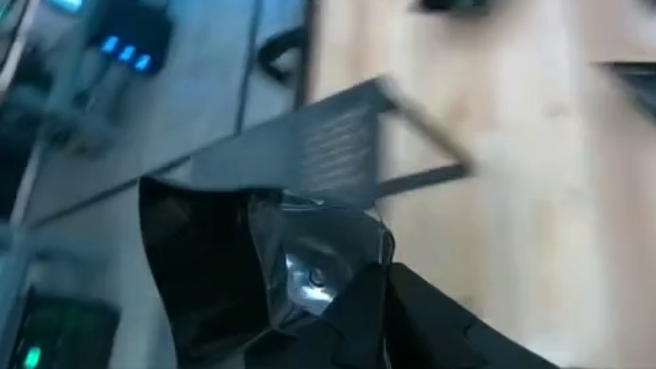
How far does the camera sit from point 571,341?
0.958ft

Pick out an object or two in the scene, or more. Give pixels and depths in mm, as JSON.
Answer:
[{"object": "square plate", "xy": [338, 148], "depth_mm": 292}]

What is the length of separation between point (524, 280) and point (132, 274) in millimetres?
2803

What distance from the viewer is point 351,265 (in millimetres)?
119

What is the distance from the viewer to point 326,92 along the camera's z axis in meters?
0.573

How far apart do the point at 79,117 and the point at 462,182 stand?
360.3 cm

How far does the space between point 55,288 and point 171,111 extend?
4.723 feet

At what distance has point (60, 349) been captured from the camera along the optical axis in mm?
2533

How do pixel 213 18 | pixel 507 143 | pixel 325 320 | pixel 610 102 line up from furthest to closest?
pixel 213 18 → pixel 507 143 → pixel 610 102 → pixel 325 320

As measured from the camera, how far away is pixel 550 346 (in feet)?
0.983

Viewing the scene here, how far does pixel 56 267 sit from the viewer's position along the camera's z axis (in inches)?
118.12

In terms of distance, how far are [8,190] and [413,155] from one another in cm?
409.9

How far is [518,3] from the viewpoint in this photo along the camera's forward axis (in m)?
0.420

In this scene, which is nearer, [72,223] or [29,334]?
[29,334]

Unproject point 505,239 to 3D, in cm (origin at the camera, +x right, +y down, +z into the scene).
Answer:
(14.5, 4.5, 34.9)

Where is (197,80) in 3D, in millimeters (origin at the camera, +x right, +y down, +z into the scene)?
(-865, -688, 3002)

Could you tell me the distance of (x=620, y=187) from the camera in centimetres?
30.5

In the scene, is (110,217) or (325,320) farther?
(110,217)
